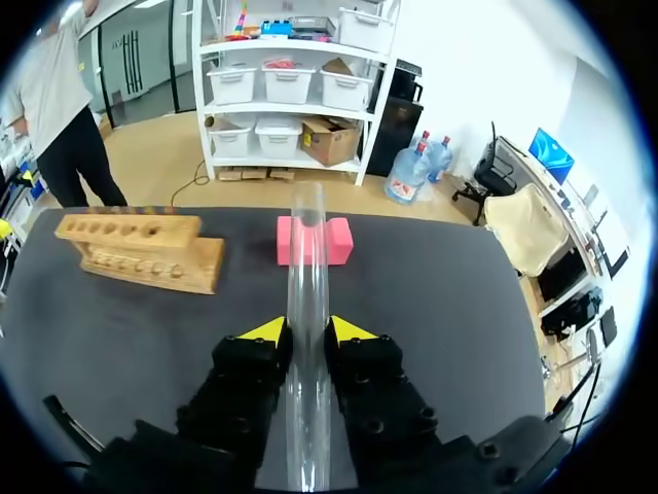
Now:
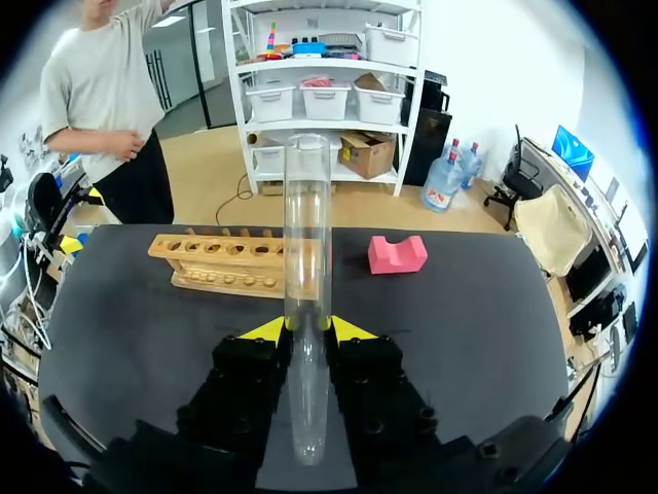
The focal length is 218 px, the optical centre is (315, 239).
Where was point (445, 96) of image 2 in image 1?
[418, 87]
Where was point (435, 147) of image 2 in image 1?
[403, 137]
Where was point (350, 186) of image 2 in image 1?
[308, 174]
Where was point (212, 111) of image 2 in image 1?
[181, 95]
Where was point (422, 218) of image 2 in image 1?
[385, 209]
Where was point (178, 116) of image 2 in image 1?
[148, 100]
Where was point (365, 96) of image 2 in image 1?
[330, 79]
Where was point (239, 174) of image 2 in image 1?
[199, 159]
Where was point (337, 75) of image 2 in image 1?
[305, 59]
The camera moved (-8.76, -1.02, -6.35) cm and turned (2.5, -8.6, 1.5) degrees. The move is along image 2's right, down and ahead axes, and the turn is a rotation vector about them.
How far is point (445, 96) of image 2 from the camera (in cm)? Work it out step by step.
In image 1: (418, 87)
Lens distortion: too large to triangulate
Depth by eye ≈ 118.8 cm
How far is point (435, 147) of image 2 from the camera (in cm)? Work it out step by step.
In image 1: (403, 137)
Lens distortion: too large to triangulate
Depth by eye ≈ 143.4 cm
